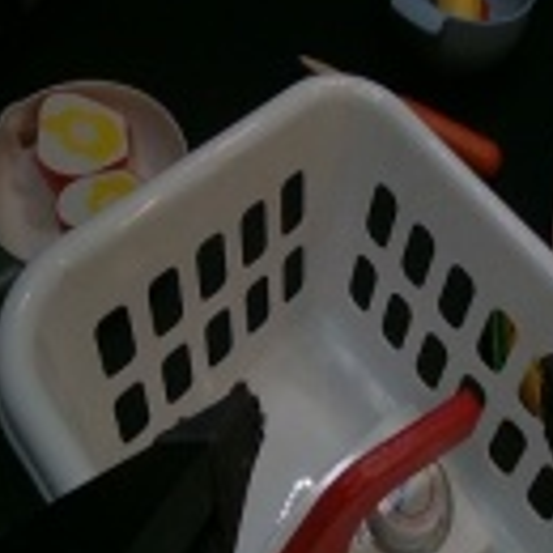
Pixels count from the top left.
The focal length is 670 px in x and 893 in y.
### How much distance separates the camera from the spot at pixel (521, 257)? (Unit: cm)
about 30 cm

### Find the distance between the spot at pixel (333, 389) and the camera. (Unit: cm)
about 39 cm

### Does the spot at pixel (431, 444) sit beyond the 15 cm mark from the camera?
yes

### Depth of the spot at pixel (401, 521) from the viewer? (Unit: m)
about 0.31 m

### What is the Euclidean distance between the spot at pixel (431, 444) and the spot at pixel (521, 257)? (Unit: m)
about 0.08 m

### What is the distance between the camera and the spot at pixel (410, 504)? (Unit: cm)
about 31 cm

